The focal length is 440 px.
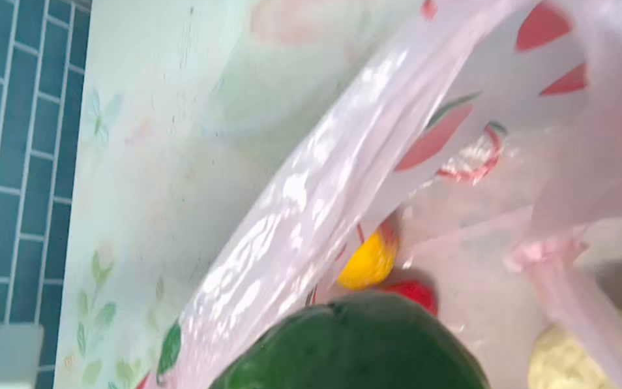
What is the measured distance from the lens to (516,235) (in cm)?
29.5

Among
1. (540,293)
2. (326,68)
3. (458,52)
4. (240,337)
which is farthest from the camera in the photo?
(326,68)

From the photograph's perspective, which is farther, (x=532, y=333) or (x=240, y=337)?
(x=532, y=333)

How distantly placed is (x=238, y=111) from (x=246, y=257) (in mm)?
374

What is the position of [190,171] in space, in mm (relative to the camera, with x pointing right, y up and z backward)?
(-139, 24, -527)

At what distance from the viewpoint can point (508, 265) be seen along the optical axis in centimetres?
28.8

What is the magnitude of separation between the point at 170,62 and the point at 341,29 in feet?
0.882

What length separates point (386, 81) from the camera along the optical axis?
4.65 inches

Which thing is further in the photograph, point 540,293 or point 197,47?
point 197,47

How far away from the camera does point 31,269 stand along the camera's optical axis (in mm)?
696

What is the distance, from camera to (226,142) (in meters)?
0.497

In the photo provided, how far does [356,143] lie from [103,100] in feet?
2.163

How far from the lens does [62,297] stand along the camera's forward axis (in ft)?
2.377

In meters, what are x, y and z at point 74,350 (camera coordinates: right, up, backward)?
(-0.327, -0.204, -0.623)

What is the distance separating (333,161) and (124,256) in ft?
1.737

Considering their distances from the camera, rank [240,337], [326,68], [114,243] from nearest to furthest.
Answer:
[240,337], [326,68], [114,243]

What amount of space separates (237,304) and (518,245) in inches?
8.63

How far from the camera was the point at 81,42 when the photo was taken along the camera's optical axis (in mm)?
794

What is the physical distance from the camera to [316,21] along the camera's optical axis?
1.458 ft

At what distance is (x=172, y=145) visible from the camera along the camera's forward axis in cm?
55.8

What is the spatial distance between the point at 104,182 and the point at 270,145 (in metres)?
0.316

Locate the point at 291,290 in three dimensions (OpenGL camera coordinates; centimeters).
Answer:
(-0.6, -2.8, -13.5)
